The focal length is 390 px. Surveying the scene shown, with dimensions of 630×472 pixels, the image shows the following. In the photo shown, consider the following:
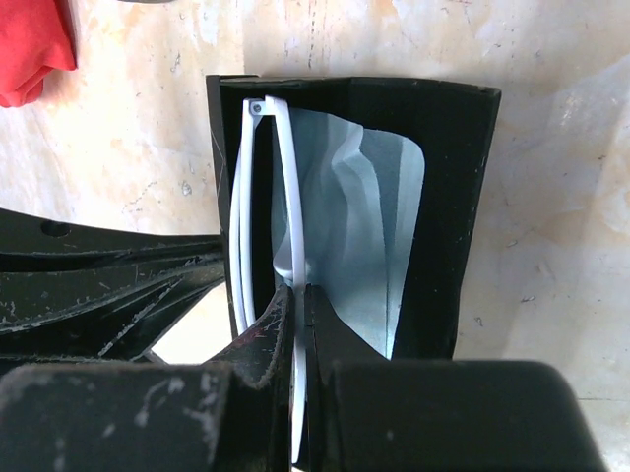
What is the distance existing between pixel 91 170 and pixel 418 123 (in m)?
0.277

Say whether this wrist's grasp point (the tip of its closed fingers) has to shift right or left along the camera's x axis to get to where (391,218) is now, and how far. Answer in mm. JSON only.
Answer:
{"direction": "right", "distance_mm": 29}

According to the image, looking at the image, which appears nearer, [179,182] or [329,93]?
[329,93]

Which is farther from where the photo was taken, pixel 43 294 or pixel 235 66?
pixel 235 66

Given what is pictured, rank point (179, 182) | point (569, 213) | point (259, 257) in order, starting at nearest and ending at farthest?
point (569, 213), point (259, 257), point (179, 182)

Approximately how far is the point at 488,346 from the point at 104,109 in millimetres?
261

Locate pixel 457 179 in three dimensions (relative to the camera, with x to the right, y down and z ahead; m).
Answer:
(0.041, -0.017, 0.112)

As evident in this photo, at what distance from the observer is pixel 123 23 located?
0.206 meters

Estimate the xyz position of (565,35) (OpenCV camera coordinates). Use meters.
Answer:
(0.058, -0.047, 0.089)

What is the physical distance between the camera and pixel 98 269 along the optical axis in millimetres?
143

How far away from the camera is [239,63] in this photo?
15.9 centimetres

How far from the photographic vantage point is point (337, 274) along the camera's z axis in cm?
14.1

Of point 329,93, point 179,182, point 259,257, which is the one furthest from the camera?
point 179,182

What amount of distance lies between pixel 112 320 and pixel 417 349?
0.125 meters

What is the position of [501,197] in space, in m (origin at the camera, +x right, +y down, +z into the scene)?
(0.053, -0.012, 0.109)

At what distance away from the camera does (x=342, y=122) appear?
127mm

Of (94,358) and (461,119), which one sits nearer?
(461,119)

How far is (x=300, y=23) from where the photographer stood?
13.4 centimetres

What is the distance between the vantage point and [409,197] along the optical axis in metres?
0.122

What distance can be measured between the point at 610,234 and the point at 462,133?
45 millimetres

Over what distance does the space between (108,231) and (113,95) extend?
12.8 cm

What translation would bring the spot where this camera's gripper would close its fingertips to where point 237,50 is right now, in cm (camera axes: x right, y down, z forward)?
(-2.8, -9.8, 0.9)

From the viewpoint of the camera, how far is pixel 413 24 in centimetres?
11.0

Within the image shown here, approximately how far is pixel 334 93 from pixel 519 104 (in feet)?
0.181

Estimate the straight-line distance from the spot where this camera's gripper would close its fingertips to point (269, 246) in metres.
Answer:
0.023

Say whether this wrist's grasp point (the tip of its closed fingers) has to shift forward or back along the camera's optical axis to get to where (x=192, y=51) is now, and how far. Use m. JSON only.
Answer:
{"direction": "forward", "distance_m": 0.027}

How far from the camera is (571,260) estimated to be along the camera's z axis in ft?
0.335
